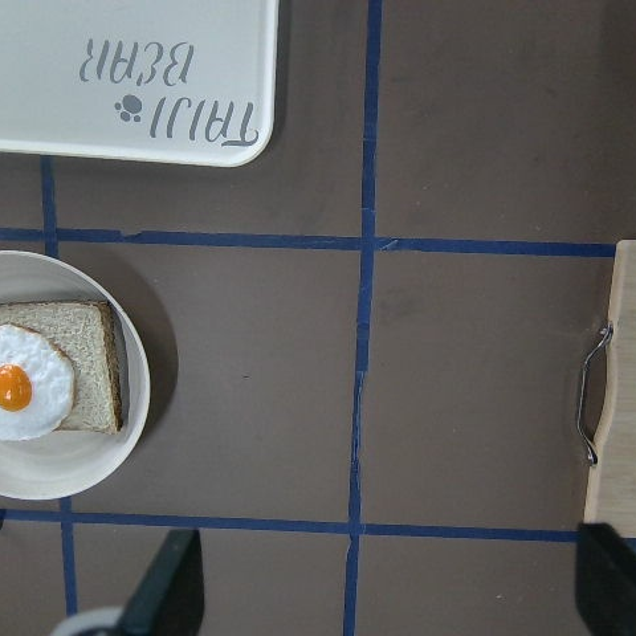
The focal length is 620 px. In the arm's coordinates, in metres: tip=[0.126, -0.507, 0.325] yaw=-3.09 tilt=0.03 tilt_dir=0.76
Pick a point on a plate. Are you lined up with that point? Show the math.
Plate: pixel (58, 464)
Going straight down, the gripper lands at: (364, 337)
Error right in the picture ≈ -0.251 m
Error up in the picture ≈ -0.100 m
Picture right, in the arm's axes = (cos(yaw), sin(yaw)) = (cos(-3.09), sin(-3.09)) = (-0.999, -0.052)
Picture up, in the arm's axes = (-sin(yaw), cos(yaw)) = (0.052, -0.999)
Move = error right * picture right + error up * picture up = -0.251 * (-0.999, -0.052) + (-0.100) * (0.052, -0.999) = (0.246, 0.113) m
Goal = tip + move = (0.126, -0.507) + (0.246, 0.113) = (0.372, -0.394) m
Length of the move = sqrt(0.246^2 + 0.113^2) = 0.271 m
Lined up (within 0.02 m)? 0.271 >= 0.02, so no
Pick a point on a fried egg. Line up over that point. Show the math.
Fried egg: pixel (16, 378)
Going straight down, the gripper lands at: (364, 337)
Error right in the picture ≈ -0.264 m
Error up in the picture ≈ -0.022 m
Picture right, in the arm's axes = (cos(yaw), sin(yaw)) = (cos(-3.09), sin(-3.09)) = (-0.999, -0.052)
Picture up, in the arm's axes = (-sin(yaw), cos(yaw)) = (0.052, -0.999)
Move = error right * picture right + error up * picture up = -0.264 * (-0.999, -0.052) + (-0.022) * (0.052, -0.999) = (0.263, 0.036) m
Goal = tip + move = (0.126, -0.507) + (0.263, 0.036) = (0.389, -0.471) m
Length of the move = sqrt(0.263^2 + 0.036^2) = 0.265 m
Lined up already (within 0.02 m)? 0.265 >= 0.02, so no
